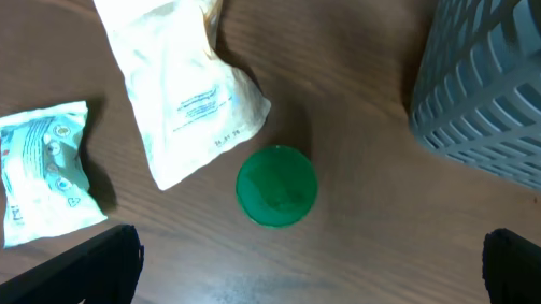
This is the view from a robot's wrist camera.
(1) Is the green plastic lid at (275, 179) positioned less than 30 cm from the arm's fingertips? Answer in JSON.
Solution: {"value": true}
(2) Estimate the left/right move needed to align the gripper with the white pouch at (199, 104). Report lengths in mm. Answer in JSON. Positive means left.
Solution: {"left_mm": 108}
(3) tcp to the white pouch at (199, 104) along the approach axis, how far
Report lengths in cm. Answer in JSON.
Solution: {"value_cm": 23.5}
